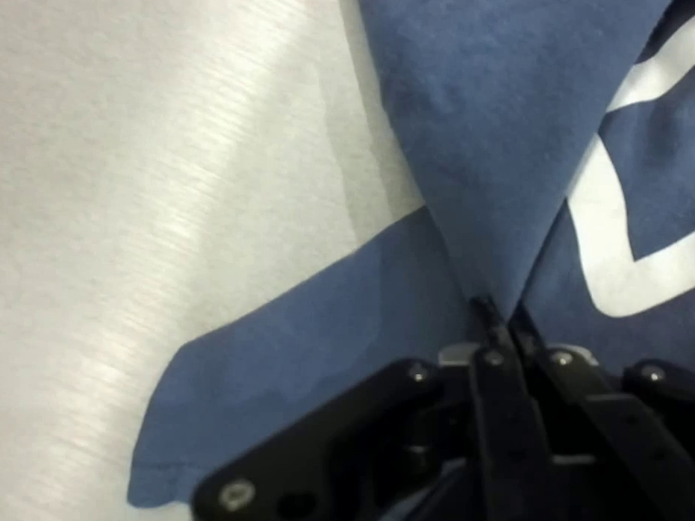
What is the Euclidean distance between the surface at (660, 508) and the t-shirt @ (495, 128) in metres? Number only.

0.121

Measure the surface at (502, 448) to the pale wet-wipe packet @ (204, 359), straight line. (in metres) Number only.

Can't see any pale wet-wipe packet.

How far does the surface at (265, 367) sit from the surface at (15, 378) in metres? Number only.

0.095

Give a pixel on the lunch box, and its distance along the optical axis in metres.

Lunch box not found.

